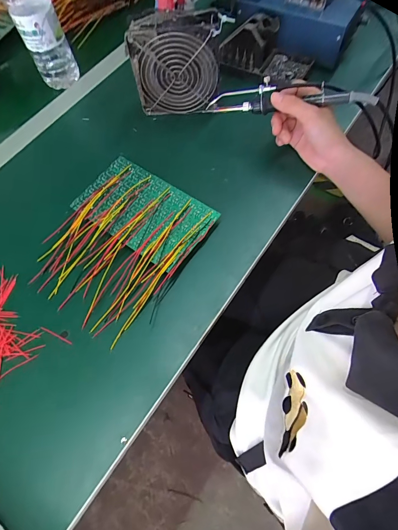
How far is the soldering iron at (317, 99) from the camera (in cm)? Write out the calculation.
Edges: (204, 110), (378, 97)
Real span parallel to the image plane ≈ 22.0 cm
Apparent span = √((378 - 204)² + (110 - 97)²) = 174 px
Focal length ≈ 310 px
Depth = focal length × real span / apparent span = 310 × 22.0 / 174 = 39.2 cm
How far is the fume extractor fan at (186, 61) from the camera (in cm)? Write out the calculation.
Edges: (130, 22), (233, 22)
Real span parallel to the image plane ≈ 14.4 cm
Apparent span = 233 - 130 = 103 px
Depth = focal length × real span / apparent span = 310 × 14.4 / 103 = 43.3 cm
